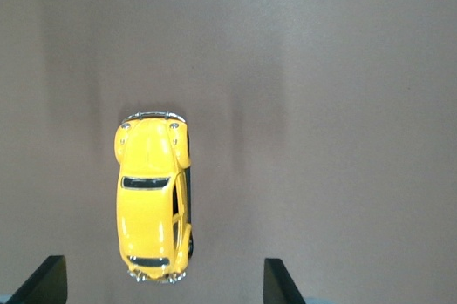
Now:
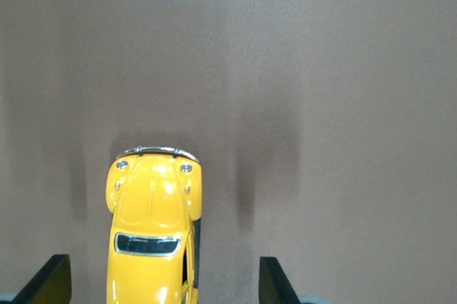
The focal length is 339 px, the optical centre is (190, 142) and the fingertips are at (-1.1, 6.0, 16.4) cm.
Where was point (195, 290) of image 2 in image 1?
[188, 224]
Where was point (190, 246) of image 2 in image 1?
[180, 185]
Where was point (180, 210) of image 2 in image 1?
[170, 157]
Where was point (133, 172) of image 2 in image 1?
[134, 130]
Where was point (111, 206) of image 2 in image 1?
[118, 157]
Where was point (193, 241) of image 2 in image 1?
[183, 184]
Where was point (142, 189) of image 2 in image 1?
[141, 143]
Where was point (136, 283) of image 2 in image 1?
[138, 211]
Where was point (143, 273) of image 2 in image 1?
[143, 204]
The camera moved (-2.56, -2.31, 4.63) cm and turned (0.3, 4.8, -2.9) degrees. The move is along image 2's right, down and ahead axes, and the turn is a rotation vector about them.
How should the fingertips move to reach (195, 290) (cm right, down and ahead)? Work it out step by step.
In image 1: (188, 224)
Lens distortion: small
Without the rotation = (188, 224) rotated by (-0.3, -4.8, 2.9) degrees = (155, 225)
Shift in y = 225 - 290 = -65 px
Pixels from centre = 225 - 142 = 83 px
Depth = (focal length * move down - pixels from centre * move ahead) / shift = (339 * (-2.31) - 83 * 4.63) / (-65) = (-783.09 - 384.29) / (-65) = -1167.38 / (-65) = 18.0 cm
Right of the camera = (x - centre x) * depth / focal length = (195 - 190) * 18.0 / 339 = 0.3 cm
Down from the camera = (y - centre y) * depth / focal length = (290 - 142) * 18.0 / 339 = 7.9 cm
Offset = (right, down, depth) - fingertips = (0.3, 7.9, 18.0) - (-1.1, 6.0, 16.4) = (1.4, 1.9, 1.6) cm
Is that point where the fingertips would close? no
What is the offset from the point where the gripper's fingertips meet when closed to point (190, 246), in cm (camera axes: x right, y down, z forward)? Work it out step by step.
In image 1: (180, 185)
Lens distortion: small
Without the rotation = (180, 185) rotated by (-0.3, -4.8, 2.9) degrees = (149, 186)
Shift in y = 186 - 246 = -60 px
Pixels from centre = 186 - 142 = 44 px
Depth = (focal length * move down - pixels from centre * move ahead) / shift = (339 * (-2.31) - 44 * 4.63) / (-60) = (-783.09 - 203.72) / (-60) = -986.81 / (-60) = 16.4 cm
Right of the camera = (x - centre x) * depth / focal length = (190 - 190) * 16.4 / 339 = 0.0 cm
Down from the camera = (y - centre y) * depth / focal length = (246 - 142) * 16.4 / 339 = 5.0 cm
Offset = (right, down, depth) - fingertips = (0.0, 5.0, 16.4) - (-1.1, 6.0, 16.4) = (1.1, -1.0, 0.0) cm
Is that point where the fingertips would close? yes
